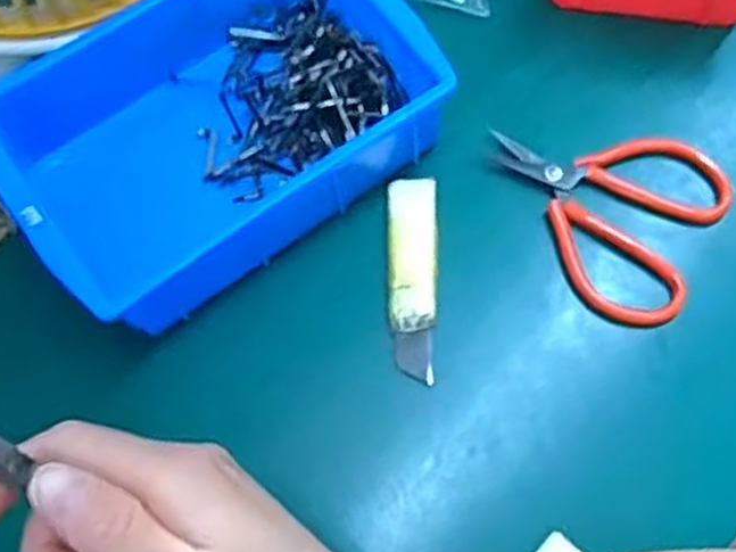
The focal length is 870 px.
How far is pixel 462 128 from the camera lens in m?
0.464

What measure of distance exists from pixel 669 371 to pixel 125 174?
0.294m

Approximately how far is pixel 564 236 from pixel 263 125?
169 mm

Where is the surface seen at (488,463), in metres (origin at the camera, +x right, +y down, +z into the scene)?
(0.058, 0.089, 0.411)

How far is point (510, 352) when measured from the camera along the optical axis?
42.7 centimetres

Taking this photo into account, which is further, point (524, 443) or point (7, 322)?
point (7, 322)

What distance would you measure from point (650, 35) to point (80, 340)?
1.148 feet

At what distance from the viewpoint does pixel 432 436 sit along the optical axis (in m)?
0.415

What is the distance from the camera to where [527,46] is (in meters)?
0.480

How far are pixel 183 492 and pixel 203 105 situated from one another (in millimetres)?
260

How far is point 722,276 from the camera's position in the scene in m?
0.429

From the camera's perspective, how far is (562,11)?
0.488m

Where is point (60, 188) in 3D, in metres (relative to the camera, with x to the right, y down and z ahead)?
(-0.154, -0.044, 0.454)

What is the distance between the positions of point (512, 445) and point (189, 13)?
28.2 cm

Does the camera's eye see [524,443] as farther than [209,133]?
No

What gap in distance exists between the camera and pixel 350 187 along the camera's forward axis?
45.8 cm

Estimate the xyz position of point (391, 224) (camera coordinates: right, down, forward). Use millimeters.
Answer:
(13, -26, 447)

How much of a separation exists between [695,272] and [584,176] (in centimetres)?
7.6

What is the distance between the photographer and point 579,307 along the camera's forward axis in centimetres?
43.3

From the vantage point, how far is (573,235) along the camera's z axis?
0.439 metres
